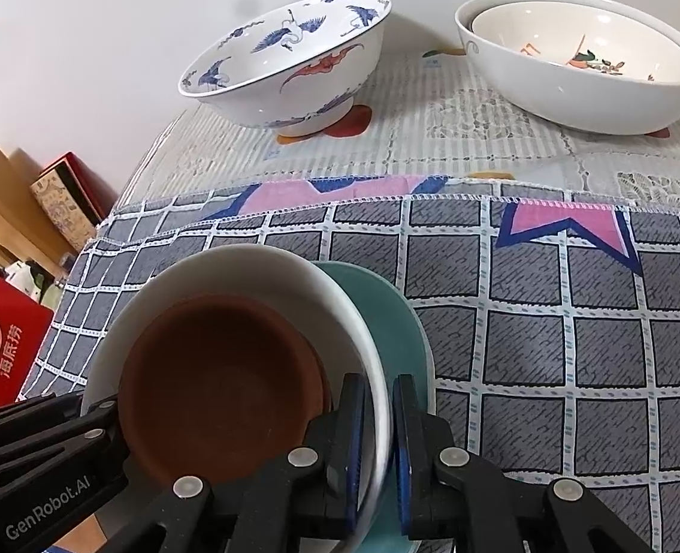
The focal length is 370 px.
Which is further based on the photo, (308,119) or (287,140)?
(287,140)

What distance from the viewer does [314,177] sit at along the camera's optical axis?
0.248 metres

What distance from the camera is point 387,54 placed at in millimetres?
333

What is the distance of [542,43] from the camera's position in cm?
24.5

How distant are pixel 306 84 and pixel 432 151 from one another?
0.094 m

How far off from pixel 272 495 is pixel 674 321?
0.186 m

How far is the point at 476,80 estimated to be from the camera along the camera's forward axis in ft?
0.889

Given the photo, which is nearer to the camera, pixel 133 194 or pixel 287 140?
pixel 287 140

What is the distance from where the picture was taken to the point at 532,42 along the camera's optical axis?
0.809 feet

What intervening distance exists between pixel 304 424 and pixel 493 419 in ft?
0.261

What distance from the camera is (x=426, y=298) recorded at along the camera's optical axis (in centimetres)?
17.2

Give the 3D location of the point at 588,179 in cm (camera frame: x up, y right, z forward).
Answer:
(5.9, 14.2, 17.3)

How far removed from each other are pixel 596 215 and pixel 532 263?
5.0cm

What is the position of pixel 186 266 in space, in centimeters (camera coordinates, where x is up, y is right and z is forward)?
(0.5, -6.1, 13.9)

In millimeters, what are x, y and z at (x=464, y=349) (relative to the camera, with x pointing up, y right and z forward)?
(-32, 55, 154)

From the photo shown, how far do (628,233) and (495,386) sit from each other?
114mm

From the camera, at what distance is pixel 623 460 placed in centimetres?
10.4

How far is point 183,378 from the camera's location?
0.125 m

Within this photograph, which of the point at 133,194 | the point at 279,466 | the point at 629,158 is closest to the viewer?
the point at 279,466

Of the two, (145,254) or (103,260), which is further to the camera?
(103,260)

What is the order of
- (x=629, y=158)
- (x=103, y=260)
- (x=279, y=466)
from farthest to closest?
(x=103, y=260), (x=629, y=158), (x=279, y=466)

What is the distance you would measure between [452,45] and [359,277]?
297 millimetres

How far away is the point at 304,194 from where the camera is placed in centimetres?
22.6
